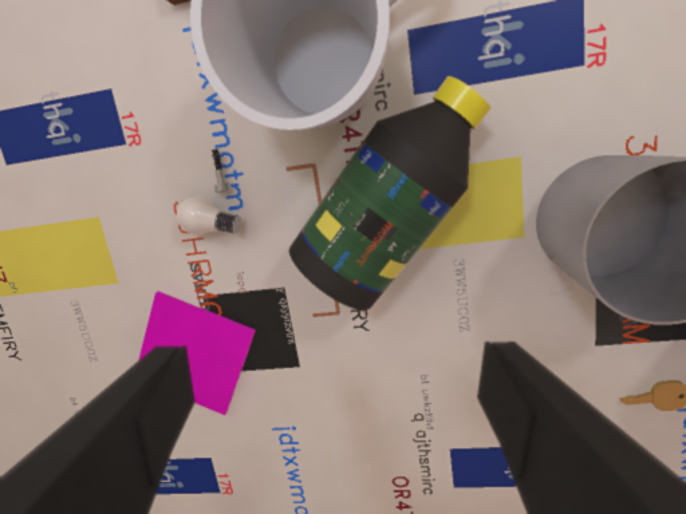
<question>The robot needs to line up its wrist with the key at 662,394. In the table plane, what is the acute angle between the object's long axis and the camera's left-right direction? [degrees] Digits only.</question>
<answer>12</answer>
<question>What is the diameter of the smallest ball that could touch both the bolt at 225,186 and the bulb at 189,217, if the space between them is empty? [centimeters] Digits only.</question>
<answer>0.8</answer>
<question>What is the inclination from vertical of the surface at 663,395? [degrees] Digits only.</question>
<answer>90</answer>
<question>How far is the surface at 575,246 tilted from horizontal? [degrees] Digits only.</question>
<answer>90</answer>
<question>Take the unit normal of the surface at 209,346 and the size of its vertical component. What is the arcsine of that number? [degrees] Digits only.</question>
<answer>90</answer>
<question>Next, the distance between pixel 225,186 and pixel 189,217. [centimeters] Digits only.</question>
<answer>3.2</answer>
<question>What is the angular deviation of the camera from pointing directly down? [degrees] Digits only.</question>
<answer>17</answer>
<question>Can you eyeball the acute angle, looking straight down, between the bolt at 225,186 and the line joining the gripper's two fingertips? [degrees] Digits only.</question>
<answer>83</answer>
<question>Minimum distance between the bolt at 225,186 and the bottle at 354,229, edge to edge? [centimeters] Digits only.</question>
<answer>6.2</answer>
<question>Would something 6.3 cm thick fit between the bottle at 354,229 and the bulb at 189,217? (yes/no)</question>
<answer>No</answer>
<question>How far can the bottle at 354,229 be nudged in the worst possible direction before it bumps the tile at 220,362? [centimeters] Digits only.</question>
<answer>8.6</answer>
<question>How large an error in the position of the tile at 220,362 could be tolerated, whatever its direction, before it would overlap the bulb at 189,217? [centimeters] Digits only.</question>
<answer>6.2</answer>
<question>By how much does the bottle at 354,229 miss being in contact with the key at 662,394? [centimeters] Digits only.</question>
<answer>19.1</answer>
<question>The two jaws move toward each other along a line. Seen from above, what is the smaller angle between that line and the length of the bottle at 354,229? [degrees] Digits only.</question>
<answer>54</answer>
